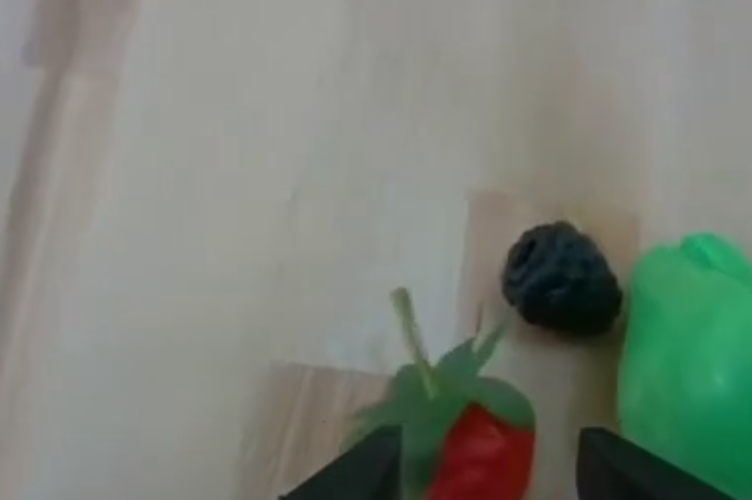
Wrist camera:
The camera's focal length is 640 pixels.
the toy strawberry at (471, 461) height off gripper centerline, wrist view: down by 17 millimetres
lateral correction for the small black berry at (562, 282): right by 21 millimetres
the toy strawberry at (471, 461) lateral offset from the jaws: left by 2 millimetres
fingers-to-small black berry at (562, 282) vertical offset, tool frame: up by 16 millimetres
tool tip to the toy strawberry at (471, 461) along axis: 27 millimetres
